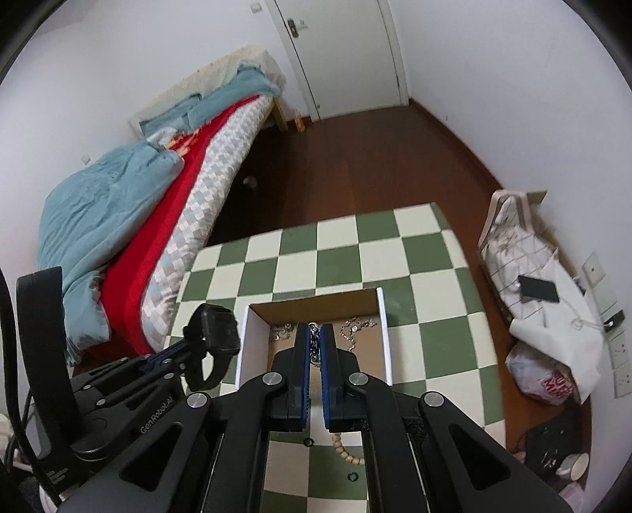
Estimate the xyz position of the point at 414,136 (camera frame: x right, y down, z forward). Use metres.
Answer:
(0.685, -0.905, 1.399)

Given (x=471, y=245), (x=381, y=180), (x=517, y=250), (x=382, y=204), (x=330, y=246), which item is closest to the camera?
(x=330, y=246)

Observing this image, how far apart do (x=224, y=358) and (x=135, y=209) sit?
737 millimetres

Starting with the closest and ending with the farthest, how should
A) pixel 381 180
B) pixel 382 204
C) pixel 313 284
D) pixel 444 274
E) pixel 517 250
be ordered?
1. pixel 444 274
2. pixel 313 284
3. pixel 517 250
4. pixel 382 204
5. pixel 381 180

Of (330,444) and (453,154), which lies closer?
(330,444)

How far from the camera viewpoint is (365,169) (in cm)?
129.7

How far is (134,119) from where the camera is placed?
1639 millimetres

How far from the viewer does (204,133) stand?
113.4 centimetres

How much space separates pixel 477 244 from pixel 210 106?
1.93m

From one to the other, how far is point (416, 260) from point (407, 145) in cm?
132.9

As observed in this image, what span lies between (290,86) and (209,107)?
727 millimetres

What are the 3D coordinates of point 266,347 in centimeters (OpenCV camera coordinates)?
(-7.1, 11.8, 34.2)

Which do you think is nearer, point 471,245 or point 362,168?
point 471,245

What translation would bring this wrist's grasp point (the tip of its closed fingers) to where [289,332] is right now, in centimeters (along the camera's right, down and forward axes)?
(-3.8, 6.0, 22.9)

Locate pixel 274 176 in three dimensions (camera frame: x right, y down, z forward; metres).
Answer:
(-0.262, -0.605, 1.515)

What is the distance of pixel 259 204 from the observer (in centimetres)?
136.5

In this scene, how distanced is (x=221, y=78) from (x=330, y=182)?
4.701 ft

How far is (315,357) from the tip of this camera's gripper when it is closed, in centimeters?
1.4

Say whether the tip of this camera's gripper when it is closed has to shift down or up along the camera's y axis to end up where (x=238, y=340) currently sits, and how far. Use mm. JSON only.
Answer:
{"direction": "down", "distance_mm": 21}

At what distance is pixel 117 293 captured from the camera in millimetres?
478

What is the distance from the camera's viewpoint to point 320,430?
262 mm

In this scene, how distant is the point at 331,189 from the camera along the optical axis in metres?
1.26

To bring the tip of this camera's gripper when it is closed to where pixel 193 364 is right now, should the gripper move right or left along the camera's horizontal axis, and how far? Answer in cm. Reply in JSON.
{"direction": "left", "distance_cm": 9.5}

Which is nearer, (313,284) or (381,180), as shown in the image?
(313,284)

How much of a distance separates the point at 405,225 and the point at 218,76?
6.916 feet

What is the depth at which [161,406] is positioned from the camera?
0.318 feet

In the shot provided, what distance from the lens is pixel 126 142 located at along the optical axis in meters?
1.74
